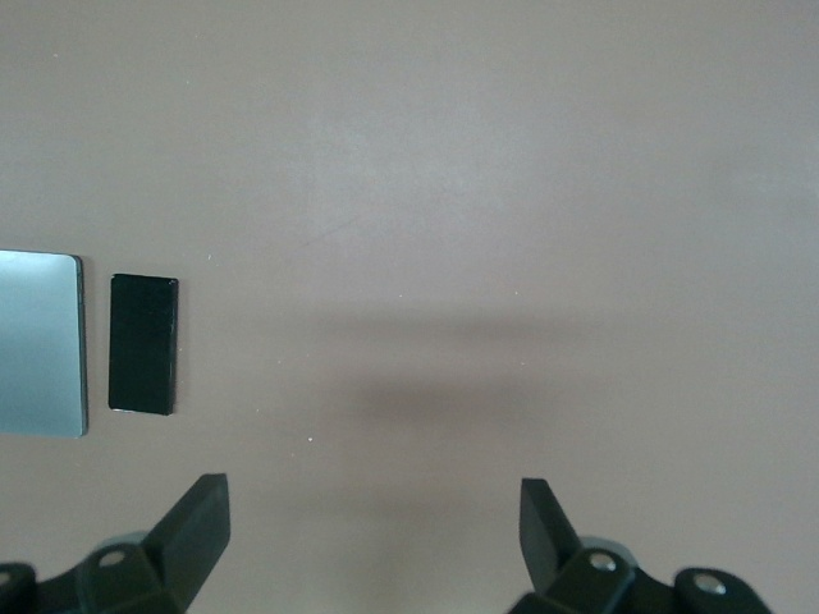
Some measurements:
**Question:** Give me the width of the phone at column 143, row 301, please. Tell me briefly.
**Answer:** Approximately 7.4 cm.

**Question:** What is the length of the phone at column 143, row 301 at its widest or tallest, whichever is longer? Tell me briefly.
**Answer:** Estimated 15.5 cm.

